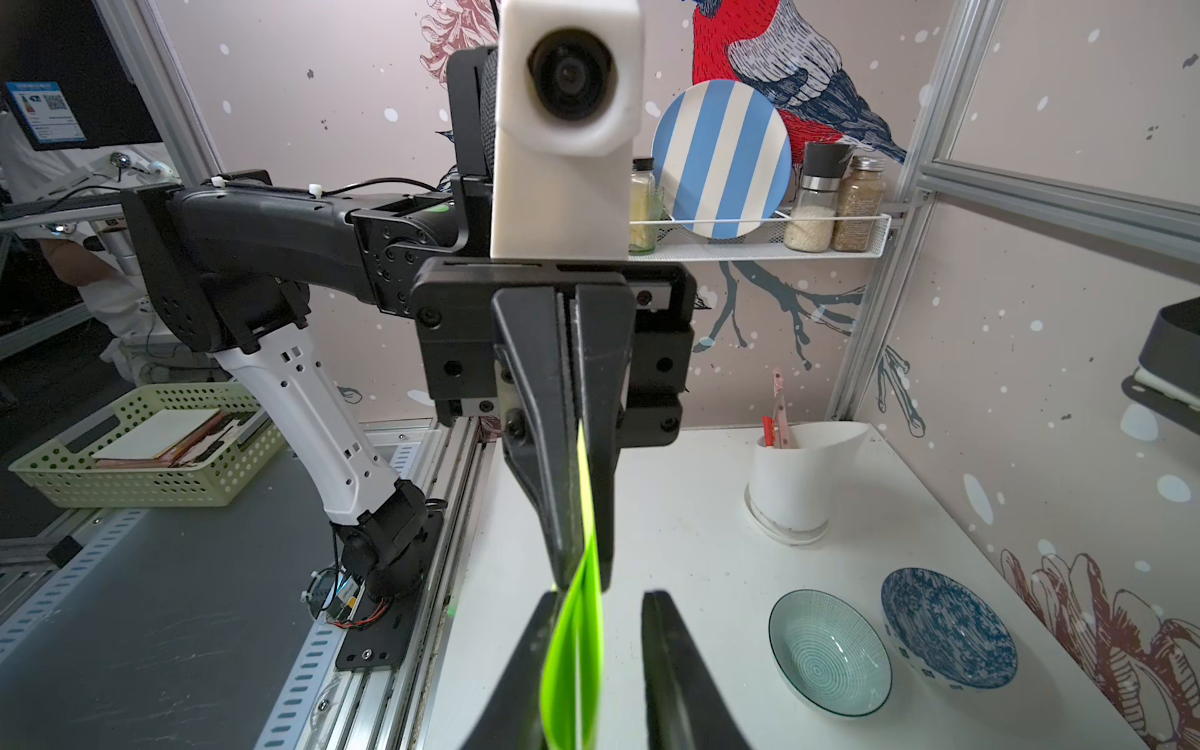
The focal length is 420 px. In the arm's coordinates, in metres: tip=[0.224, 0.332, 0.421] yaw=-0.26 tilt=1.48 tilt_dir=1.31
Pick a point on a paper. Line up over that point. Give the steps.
Paper: pixel (570, 648)
Spot straight below the gripper: (604, 611)
Offset right in the image ~ -0.007 m
Offset up in the image ~ -0.017 m
Image right, in the arm's axes = (cos(yaw), sin(yaw)) = (cos(-0.26), sin(-0.26)) = (0.966, -0.257)
Image up, in the arm's axes = (-sin(yaw), cos(yaw)) = (0.257, 0.966)
Move = offset right * image right + offset up * image up = -0.007 * (0.966, -0.257) + (-0.017) * (0.257, 0.966) = (-0.011, -0.015) m
Target = tip + move = (0.224, 0.332) + (-0.011, -0.015) = (0.213, 0.317) m
Length of the move = sqrt((-0.011)**2 + (-0.015)**2) = 0.019 m
Lined up already (within 0.02 m)? 0.019 < 0.02, so yes
